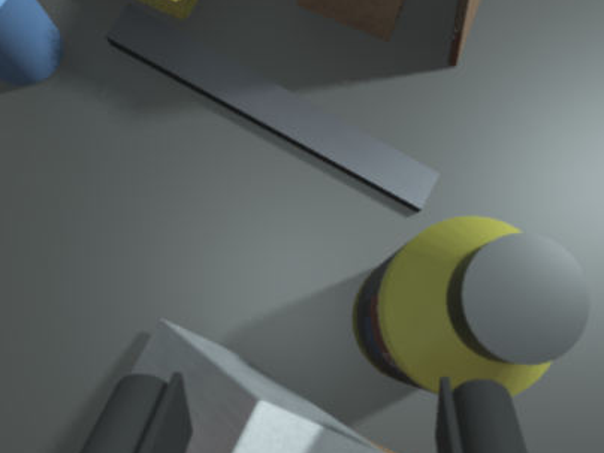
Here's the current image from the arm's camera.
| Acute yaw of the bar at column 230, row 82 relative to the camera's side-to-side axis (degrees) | 29 |
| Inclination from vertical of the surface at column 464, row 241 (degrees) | 30 |
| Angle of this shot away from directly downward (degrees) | 11 |
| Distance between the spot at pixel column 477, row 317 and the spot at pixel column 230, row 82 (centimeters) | 16.3 |
